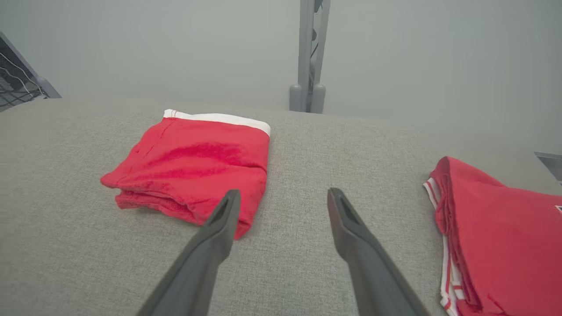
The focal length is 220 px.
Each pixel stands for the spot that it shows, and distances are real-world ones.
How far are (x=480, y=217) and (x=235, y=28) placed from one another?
65.9 centimetres

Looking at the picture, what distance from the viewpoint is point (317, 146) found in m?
0.318

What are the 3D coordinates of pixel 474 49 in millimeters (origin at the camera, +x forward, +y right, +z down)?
(527, 494, -316)

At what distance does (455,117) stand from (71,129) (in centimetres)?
97.5

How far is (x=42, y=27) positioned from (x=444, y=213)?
113.1 centimetres

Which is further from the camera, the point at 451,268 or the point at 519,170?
the point at 519,170

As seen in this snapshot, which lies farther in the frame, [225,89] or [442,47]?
[225,89]

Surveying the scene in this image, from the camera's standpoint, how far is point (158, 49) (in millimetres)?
651

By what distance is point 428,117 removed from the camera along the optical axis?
2.280ft

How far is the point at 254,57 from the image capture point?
63.3cm

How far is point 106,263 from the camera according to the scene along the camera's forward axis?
0.211 meters

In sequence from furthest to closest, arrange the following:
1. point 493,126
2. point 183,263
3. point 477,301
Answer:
1. point 493,126
2. point 477,301
3. point 183,263

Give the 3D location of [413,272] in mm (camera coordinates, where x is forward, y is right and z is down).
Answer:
(206, 129, 96)

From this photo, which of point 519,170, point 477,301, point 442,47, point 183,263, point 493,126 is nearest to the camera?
point 183,263

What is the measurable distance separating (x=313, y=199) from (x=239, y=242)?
9.7 centimetres

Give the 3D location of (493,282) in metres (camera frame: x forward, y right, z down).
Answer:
(0.177, 0.184, 0.094)

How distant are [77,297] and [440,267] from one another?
0.349 meters

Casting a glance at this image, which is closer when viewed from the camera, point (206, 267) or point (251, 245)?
point (206, 267)

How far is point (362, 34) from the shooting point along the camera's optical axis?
55.4 centimetres

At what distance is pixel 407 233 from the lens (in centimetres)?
23.0

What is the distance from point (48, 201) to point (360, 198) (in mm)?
382

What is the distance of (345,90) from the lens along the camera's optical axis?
67.3cm

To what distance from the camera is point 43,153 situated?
12.65 inches
